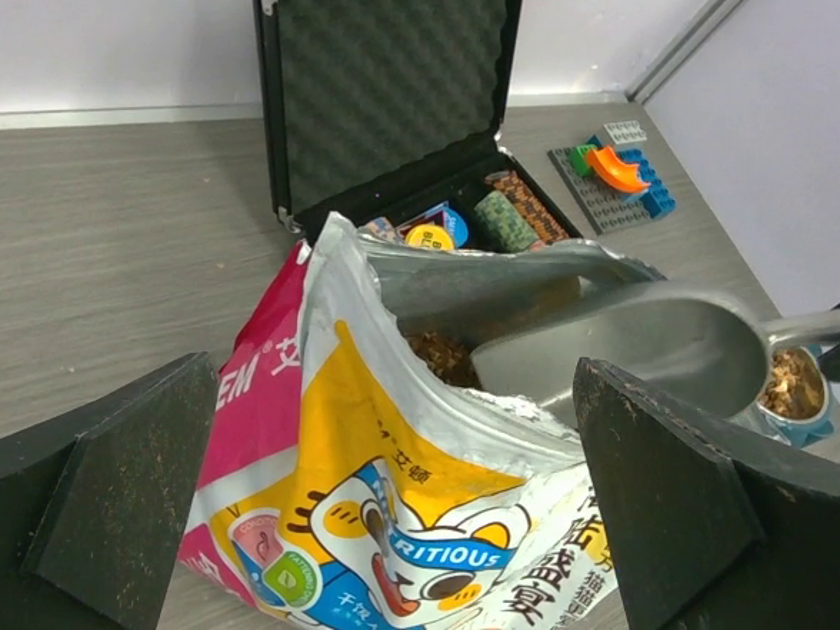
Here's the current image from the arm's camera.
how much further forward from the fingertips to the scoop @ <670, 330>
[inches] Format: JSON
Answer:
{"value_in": 3.6}
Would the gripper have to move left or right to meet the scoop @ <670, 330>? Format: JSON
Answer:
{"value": "right"}
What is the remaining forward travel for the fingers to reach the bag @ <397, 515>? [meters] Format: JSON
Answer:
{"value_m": 0.006}
